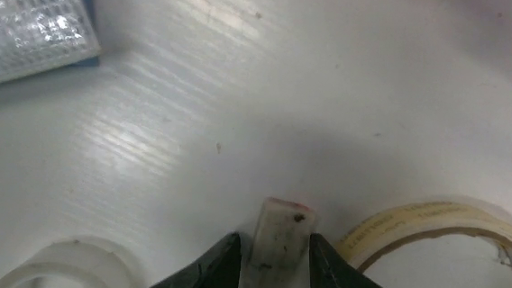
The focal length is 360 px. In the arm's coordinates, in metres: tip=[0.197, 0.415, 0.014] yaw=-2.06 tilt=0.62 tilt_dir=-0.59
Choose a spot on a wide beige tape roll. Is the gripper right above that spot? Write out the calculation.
Wide beige tape roll: at (396, 228)
Going straight down, the gripper lands at: (273, 241)
Gap right in the picture ≈ 0.049 m
Gap up in the picture ≈ 0.008 m
Picture right, in the arm's axes = (cos(yaw), sin(yaw)) = (cos(-2.06), sin(-2.06)) = (-0.470, -0.883)
Picture up, in the arm's axes = (-sin(yaw), cos(yaw)) = (0.883, -0.470)
Move = gap right * picture right + gap up * picture up = 0.049 * (-0.470, -0.883) + 0.008 * (0.883, -0.470) = (-0.016, -0.047) m
Target = tip + move = (0.197, 0.415) + (-0.016, -0.047) = (0.181, 0.368) m
Distance to move = sqrt((-0.016)^2 + (-0.047)^2) = 0.050 m
Lined up (within 0.02 m)? 0.050 >= 0.02, so no
